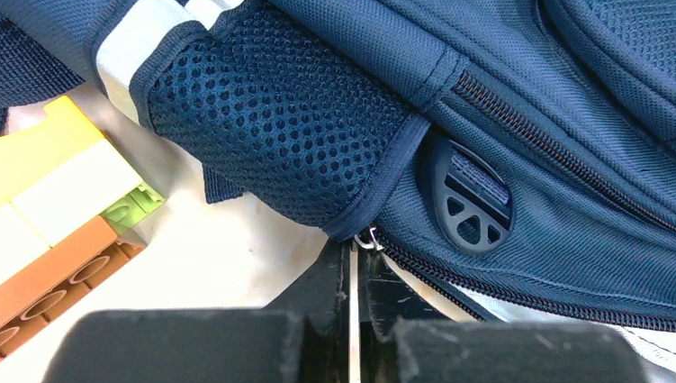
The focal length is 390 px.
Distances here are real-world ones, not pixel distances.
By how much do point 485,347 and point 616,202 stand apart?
0.414 ft

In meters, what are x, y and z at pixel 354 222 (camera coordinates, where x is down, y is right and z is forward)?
(0.009, 0.005, 0.115)

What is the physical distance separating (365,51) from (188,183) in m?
0.090

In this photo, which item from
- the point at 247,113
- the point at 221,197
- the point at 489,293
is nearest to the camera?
the point at 247,113

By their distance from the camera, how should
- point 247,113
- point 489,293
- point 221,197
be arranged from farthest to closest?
point 221,197
point 489,293
point 247,113

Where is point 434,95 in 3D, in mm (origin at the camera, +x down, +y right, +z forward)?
(-29, 29, 117)

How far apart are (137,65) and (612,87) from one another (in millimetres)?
148

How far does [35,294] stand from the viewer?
115mm

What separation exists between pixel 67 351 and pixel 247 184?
3.35 inches

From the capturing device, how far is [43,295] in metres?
0.116

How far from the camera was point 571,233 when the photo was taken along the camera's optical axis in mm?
134

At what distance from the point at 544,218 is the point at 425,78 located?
6.6cm

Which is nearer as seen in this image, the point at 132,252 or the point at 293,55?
the point at 293,55

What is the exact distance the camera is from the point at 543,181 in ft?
0.419

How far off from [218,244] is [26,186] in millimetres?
63

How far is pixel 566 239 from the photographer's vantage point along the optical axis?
0.134 m

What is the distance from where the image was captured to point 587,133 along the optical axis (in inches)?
4.73

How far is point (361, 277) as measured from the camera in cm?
10.0

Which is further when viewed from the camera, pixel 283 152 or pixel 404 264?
pixel 404 264

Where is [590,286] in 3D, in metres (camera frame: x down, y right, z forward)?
(0.034, 0.091, 0.136)

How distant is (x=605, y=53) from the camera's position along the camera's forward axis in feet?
0.401

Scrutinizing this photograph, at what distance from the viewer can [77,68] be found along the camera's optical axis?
114 millimetres

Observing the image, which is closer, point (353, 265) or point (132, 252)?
point (353, 265)
